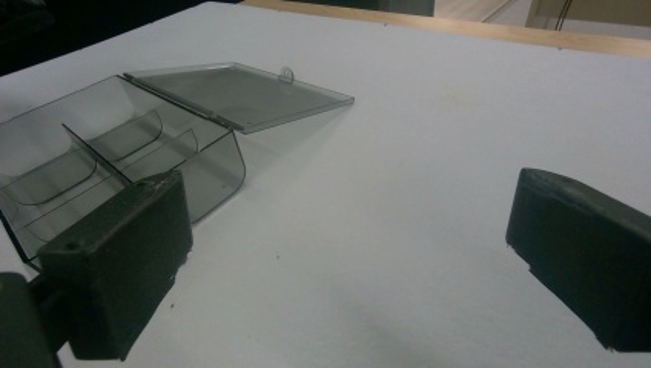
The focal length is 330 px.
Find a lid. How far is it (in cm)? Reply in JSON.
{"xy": [249, 98], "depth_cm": 32.9}
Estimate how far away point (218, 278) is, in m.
0.184
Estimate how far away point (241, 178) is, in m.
0.233
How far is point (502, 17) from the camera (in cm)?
219.2
